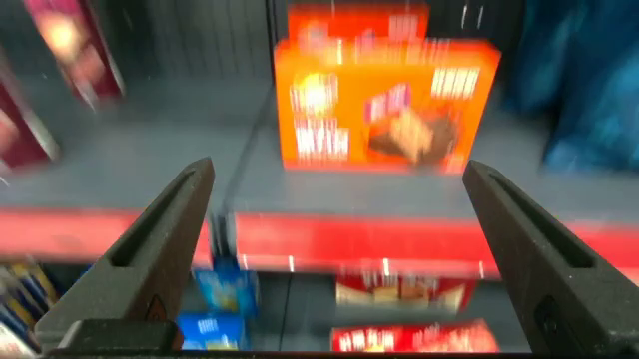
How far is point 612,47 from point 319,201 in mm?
304

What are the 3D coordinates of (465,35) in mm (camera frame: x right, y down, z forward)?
(226, -222, 498)

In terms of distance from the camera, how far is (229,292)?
607 millimetres

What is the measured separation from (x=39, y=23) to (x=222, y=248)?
1.190 ft

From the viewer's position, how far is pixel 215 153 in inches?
13.51

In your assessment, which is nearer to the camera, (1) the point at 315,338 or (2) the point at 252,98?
(2) the point at 252,98

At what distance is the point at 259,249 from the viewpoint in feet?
0.915

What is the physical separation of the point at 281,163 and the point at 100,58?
0.307m

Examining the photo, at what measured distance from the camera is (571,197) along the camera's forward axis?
11.08 inches

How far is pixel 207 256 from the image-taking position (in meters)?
0.281

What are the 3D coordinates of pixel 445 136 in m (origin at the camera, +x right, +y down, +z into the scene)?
(0.117, -0.040, 0.299)

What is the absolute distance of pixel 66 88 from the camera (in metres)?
0.481

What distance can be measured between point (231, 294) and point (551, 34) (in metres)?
0.618

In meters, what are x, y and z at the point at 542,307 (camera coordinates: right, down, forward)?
(0.055, 0.031, 0.080)

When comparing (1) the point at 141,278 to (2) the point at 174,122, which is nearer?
(1) the point at 141,278

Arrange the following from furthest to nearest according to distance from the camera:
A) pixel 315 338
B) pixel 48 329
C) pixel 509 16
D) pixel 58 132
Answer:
1. pixel 315 338
2. pixel 509 16
3. pixel 58 132
4. pixel 48 329

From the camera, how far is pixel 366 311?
0.654 meters

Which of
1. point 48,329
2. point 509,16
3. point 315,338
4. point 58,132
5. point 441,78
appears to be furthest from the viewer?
point 315,338

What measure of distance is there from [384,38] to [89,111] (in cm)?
41.4

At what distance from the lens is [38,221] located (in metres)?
0.278

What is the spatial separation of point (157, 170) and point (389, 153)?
0.227 meters

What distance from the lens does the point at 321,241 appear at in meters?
0.276
